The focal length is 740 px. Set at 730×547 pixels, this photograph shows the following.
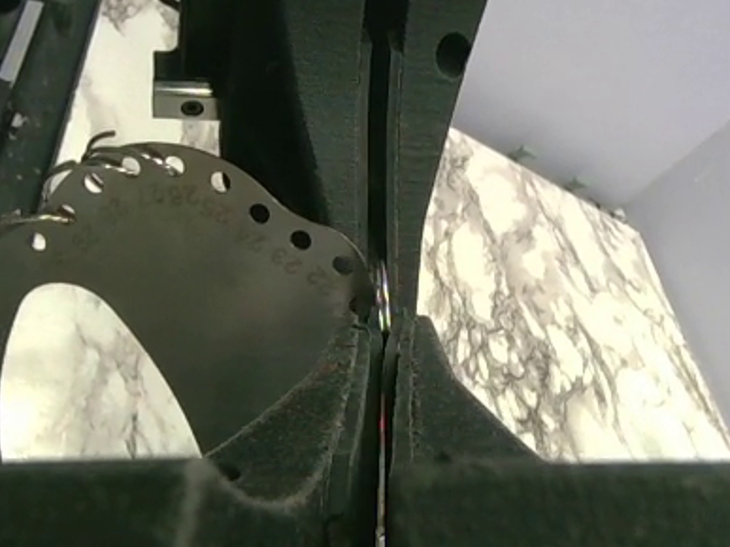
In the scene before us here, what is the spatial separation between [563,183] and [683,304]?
0.22 m

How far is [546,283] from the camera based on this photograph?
72.0cm

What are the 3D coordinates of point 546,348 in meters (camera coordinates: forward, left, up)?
(0.655, -0.162, -0.066)

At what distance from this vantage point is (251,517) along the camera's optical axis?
42 millimetres

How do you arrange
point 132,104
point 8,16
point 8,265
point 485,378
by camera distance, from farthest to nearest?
point 485,378 > point 132,104 > point 8,16 > point 8,265

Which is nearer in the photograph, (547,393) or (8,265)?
(8,265)

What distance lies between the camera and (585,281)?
0.78 metres

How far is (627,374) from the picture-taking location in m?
0.72

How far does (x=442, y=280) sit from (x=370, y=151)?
465mm

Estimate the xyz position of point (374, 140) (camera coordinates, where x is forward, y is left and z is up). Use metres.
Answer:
(0.158, -0.002, 0.029)

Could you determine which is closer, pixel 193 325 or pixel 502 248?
pixel 193 325

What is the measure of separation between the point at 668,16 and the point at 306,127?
2.500 feet

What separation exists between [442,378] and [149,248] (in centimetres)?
7.2

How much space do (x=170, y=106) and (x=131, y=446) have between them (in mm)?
228

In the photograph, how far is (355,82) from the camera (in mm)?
151

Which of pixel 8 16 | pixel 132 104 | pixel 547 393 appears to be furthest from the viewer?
pixel 547 393

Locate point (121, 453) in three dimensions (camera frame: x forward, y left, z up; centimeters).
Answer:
(37.0, 11.7, -8.7)

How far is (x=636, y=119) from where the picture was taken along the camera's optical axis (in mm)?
891

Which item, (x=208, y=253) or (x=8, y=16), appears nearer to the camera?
(x=208, y=253)

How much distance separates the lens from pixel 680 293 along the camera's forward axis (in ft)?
2.94

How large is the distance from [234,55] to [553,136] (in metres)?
0.79

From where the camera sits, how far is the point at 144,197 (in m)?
0.15

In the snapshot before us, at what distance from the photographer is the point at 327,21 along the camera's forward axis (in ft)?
0.47
